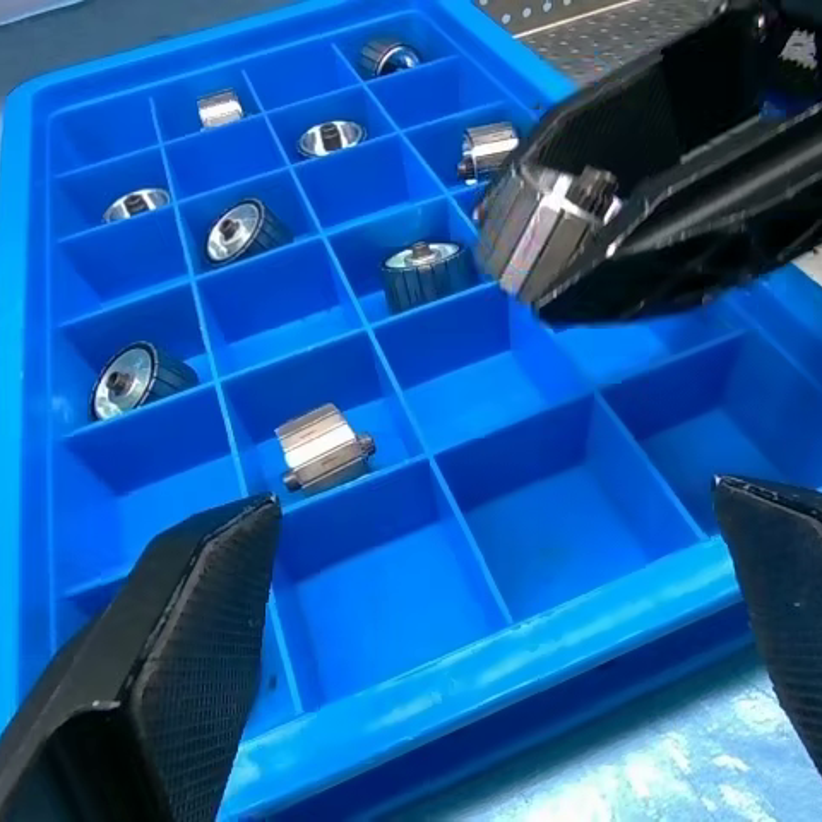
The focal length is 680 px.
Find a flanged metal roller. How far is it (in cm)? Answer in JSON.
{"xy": [142, 375], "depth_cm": 21.0}
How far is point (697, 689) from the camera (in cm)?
16.5
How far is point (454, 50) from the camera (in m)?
0.295
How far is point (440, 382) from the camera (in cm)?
23.4
